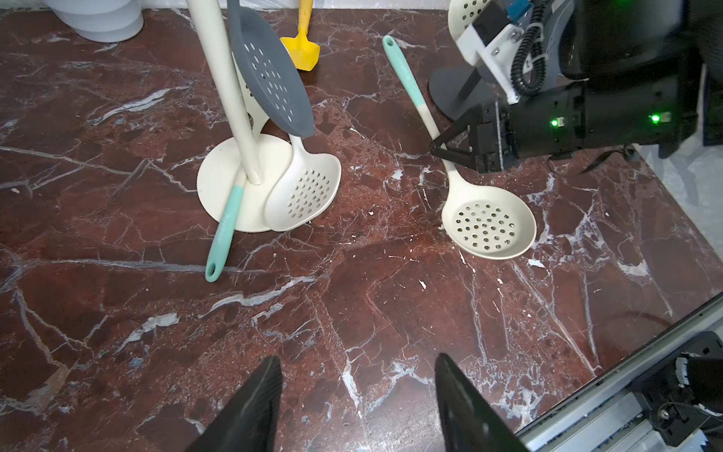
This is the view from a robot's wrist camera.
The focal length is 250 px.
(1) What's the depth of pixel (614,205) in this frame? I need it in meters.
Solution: 0.466m.
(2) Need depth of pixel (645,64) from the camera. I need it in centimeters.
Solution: 17.5cm.
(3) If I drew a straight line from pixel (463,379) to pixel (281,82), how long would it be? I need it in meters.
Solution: 0.253m.
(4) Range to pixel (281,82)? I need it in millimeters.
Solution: 235mm.
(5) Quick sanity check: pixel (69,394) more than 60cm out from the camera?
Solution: No.
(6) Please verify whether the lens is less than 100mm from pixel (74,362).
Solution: No.
